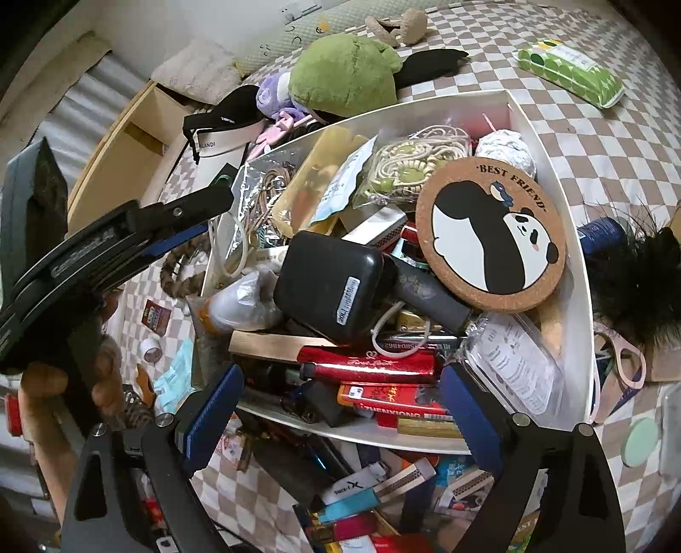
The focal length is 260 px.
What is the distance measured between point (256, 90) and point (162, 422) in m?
0.658

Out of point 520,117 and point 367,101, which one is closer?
point 520,117

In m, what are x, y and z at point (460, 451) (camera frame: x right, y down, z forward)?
(0.057, 0.077, 0.102)

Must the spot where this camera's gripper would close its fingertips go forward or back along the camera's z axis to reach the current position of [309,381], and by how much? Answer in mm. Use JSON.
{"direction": "forward", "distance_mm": 28}

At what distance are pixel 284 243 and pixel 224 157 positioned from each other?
0.404 metres

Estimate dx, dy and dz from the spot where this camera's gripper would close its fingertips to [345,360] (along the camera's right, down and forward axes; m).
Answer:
(0.001, 0.002, 0.017)

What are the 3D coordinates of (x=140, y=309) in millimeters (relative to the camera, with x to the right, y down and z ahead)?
(-512, 42, 518)

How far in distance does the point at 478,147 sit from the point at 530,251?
0.313 ft

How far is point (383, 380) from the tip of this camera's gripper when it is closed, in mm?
25

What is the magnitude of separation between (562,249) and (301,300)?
6.49 inches

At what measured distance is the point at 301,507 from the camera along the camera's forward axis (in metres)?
0.223

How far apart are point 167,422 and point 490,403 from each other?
0.354 feet

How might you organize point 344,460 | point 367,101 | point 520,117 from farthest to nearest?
point 367,101 > point 344,460 > point 520,117

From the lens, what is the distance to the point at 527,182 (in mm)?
122

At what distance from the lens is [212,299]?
0.206m

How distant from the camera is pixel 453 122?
0.188 m

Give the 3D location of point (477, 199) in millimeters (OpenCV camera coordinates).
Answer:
(75, -52, 127)

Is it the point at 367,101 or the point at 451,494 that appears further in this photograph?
the point at 367,101

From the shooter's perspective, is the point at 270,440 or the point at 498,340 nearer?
the point at 498,340

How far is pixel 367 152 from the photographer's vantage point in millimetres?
191

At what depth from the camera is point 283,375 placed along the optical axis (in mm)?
189

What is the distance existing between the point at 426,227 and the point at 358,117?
15.5cm

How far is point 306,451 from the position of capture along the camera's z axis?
0.804 feet

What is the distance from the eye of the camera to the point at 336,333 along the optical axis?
145 millimetres

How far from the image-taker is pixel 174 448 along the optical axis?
0.056 m

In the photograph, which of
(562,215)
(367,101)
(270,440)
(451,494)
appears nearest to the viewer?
(562,215)

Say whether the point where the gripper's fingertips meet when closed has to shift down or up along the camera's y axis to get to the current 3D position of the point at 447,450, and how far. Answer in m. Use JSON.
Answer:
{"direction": "down", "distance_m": 0.041}
